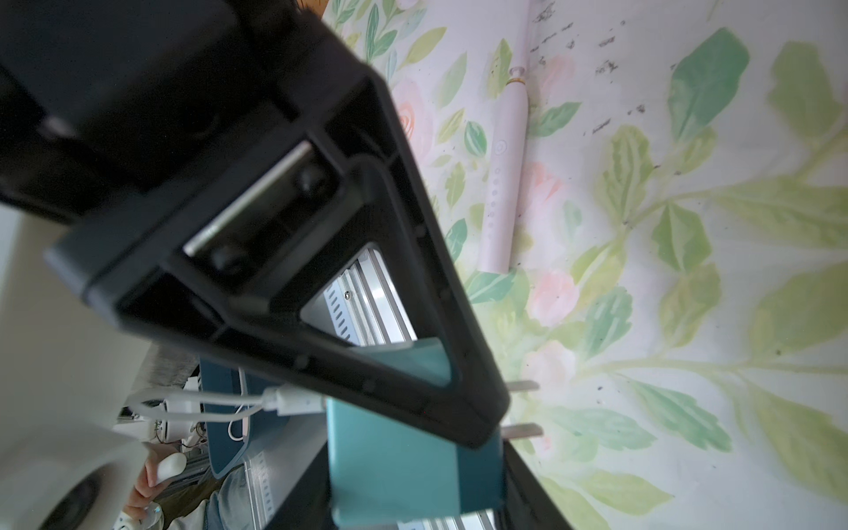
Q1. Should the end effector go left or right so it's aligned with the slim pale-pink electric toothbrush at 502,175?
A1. Horizontally, the slim pale-pink electric toothbrush at 502,175 is offset from the gripper to the right.

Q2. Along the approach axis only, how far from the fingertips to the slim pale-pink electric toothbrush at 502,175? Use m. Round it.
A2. Measured along the approach axis, the fingertips are short of the slim pale-pink electric toothbrush at 502,175 by 0.17 metres.

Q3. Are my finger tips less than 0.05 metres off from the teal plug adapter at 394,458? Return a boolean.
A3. True

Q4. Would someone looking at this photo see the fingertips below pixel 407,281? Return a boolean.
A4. True.

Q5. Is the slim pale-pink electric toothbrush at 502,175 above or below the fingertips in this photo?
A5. In the photo, the slim pale-pink electric toothbrush at 502,175 is above the fingertips.

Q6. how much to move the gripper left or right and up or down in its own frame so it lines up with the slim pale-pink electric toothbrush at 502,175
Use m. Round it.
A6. The alignment correction needed for the slim pale-pink electric toothbrush at 502,175 in gripper coordinates is 0.06 metres to the right and 0.05 metres up.

